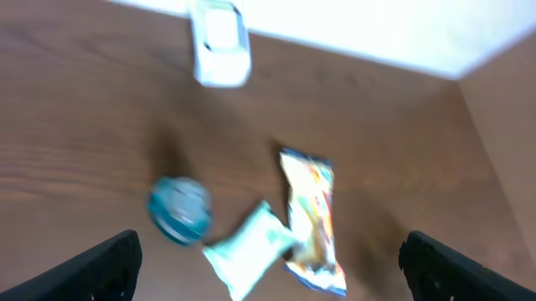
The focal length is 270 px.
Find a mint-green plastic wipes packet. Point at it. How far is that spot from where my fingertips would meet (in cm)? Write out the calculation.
Where the fingertips would meet: at (267, 247), depth ≈ 9.5 cm
Mint-green plastic wipes packet: at (243, 255), depth ≈ 37.8 cm
Forward = object depth - fingertip depth = 37.8 - 9.5 = 28.3 cm
Right of the fingertips ≈ -3.6 cm
Down from the fingertips ≈ 11.2 cm
Straight-line distance = √(forward² + right² + down²) = √(28.3² + (-3.6)² + 11.2²) = 30.6 cm
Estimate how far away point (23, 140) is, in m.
0.348
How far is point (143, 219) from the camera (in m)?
0.370
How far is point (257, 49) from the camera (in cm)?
56.6
